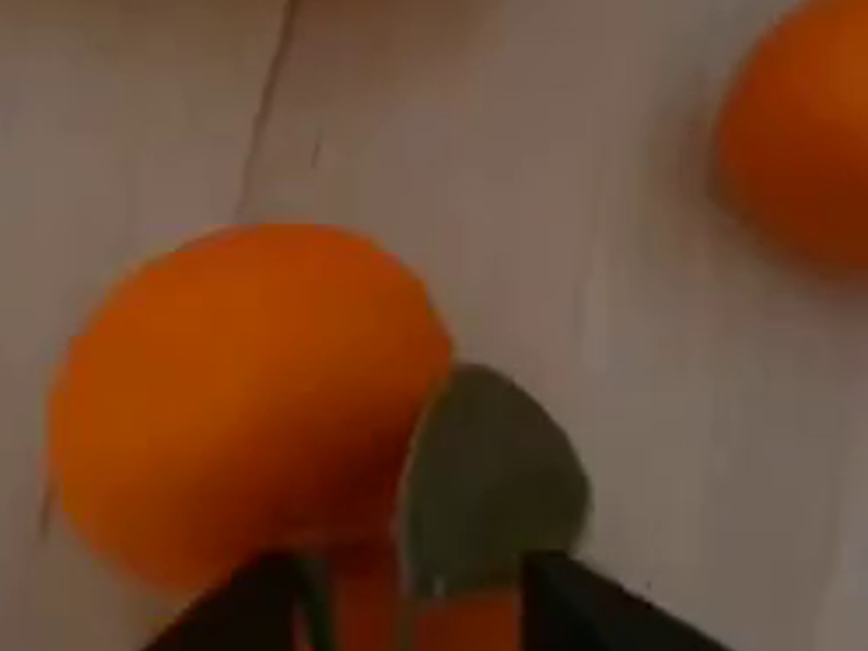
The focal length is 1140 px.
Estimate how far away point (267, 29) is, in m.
0.149
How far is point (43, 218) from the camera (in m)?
0.143
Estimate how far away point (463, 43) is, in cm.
15.4
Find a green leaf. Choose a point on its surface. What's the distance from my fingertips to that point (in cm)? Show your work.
Where the fingertips would meet: pixel (428, 614), depth ≈ 11.0 cm
Green leaf: pixel (491, 477), depth ≈ 10.9 cm
Ahead = object depth - fingertip depth = 10.9 - 11.0 = -0.1 cm
Right of the fingertips ≈ 0.6 cm
Down from the fingertips ≈ -1.3 cm
Distance = √(ahead² + right² + down²) = √((-0.1)² + 0.6² + (-1.3)²) = 1.4 cm
